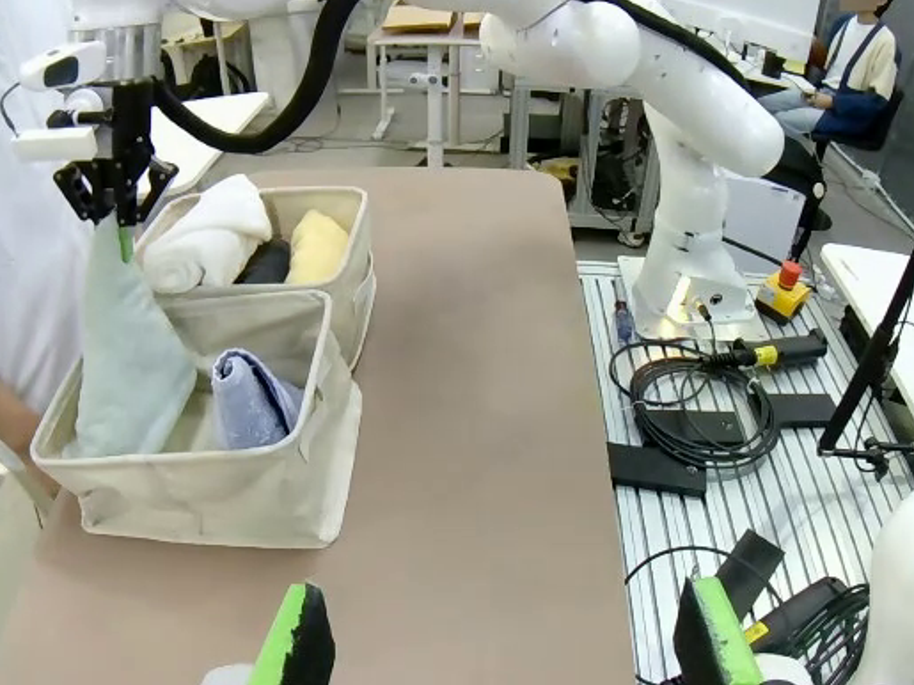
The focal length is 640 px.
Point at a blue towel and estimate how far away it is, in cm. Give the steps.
Location: (254, 405)
Edge pixels: (254, 355), (262, 447)
Apparent span = sqrt((262 - 254)^2 + (447 - 355)^2) = 92 px
Real span: about 7.3 cm
Depth = focal length * real span / apparent span = 640 * 7.3 / 92 = 50.8 cm
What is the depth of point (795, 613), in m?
0.662
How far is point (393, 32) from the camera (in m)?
2.015
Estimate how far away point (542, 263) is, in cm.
90.8
